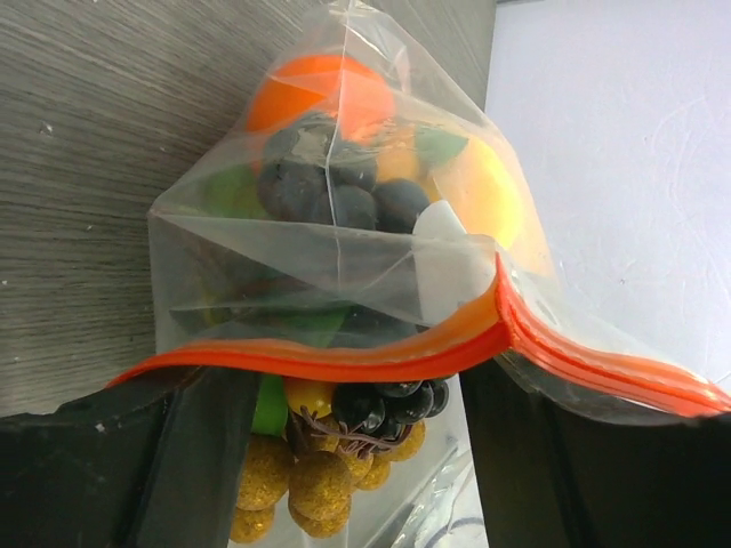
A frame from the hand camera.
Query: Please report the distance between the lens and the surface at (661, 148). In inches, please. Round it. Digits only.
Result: 24
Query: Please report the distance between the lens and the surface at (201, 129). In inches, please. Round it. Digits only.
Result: 8
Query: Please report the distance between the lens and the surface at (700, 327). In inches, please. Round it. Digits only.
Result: 23
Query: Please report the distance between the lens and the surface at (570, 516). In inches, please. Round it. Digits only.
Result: 3
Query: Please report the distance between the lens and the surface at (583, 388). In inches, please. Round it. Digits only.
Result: 3
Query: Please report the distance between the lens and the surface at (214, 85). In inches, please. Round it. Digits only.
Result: 8
